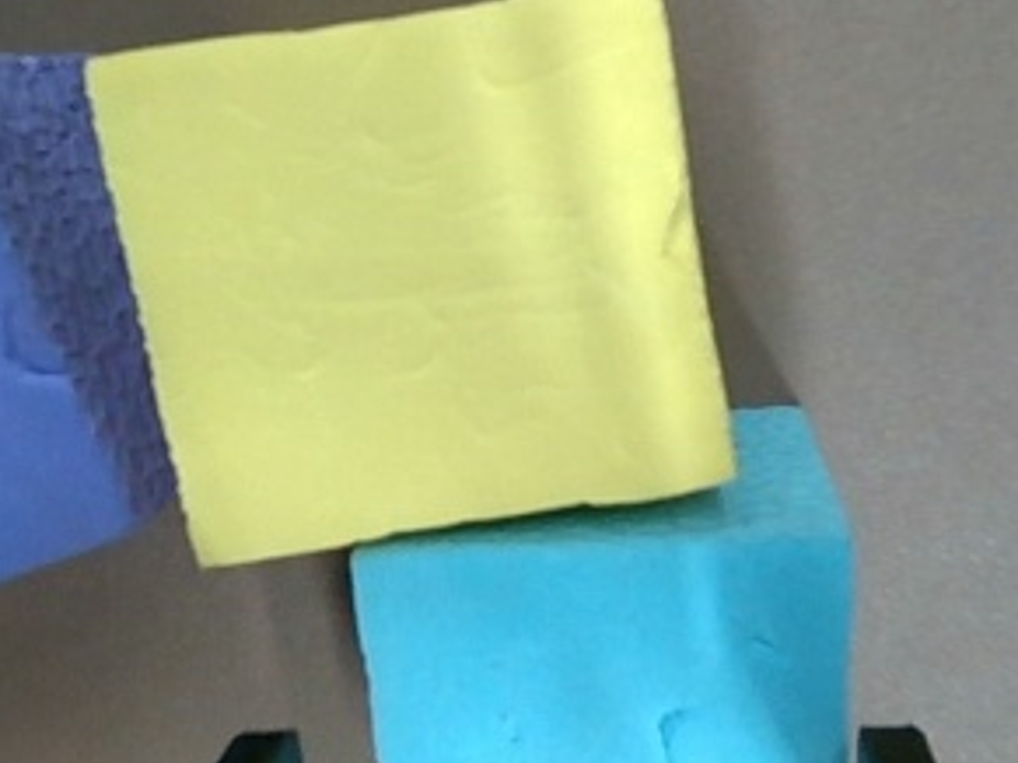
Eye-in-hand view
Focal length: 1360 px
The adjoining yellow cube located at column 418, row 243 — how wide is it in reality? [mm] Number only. 61
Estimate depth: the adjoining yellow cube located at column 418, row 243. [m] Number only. 0.148
